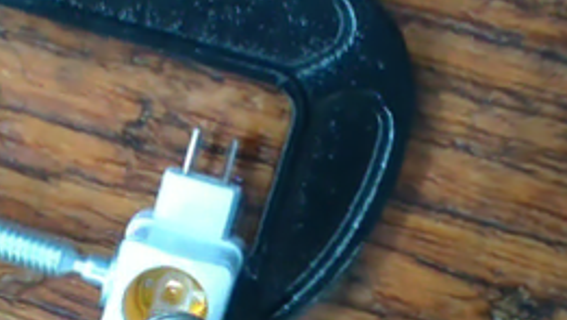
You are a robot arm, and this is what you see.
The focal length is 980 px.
1. What's the distance to the point at (350, 162) from the camera position?
1. 37.5 in
2. 13.1 in
3. 22.1 in
4. 63.4 in
2.
2. What's the distance to the point at (361, 314) from the camera position?
1. 6.6 in
2. 3.1 in
3. 1.4 in
4. 14.3 in
4.
3. What's the distance to the point at (457, 31) from the camera position?
1. 2.9 in
2. 1.4 in
3. 13.1 in
4. 6.2 in
3.
4. What's the distance to the point at (342, 186) from the camera position?
1. 4.5 in
2. 7.7 in
3. 13.1 in
4. 2.6 in
3.
5. What's the distance to the point at (190, 18) from the camera position?
1. 12.7 in
2. 8.5 in
1.
6. What's the distance to the point at (502, 249) from the camera position?
1. 13.9 in
2. 6.9 in
3. 28.3 in
4. 3.4 in
1.
7. Say the depth of the point at (309, 257).
1. 27.6 in
2. 13.4 in
2.
8. The point at (457, 31) from the point at (309, 257), distance?
1. 3.6 in
2. 1.8 in
1.
